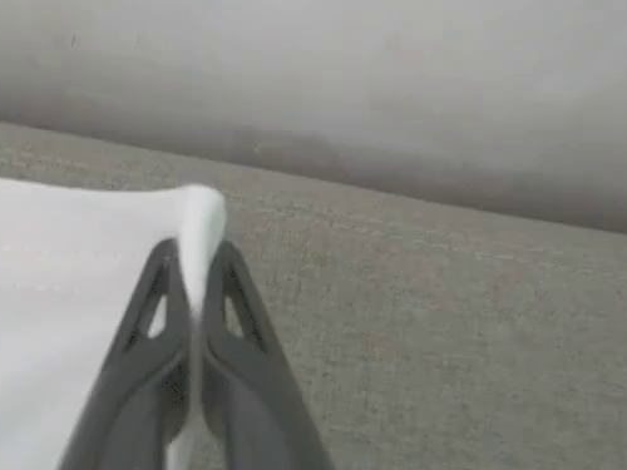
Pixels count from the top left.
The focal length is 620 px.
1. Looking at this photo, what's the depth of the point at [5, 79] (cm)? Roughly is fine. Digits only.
28
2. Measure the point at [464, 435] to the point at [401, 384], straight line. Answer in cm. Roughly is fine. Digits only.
2
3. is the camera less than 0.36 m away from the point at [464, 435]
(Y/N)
Y
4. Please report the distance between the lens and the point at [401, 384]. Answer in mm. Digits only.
194
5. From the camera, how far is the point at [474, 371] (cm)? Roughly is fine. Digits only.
20
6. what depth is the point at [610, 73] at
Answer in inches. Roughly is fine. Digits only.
10
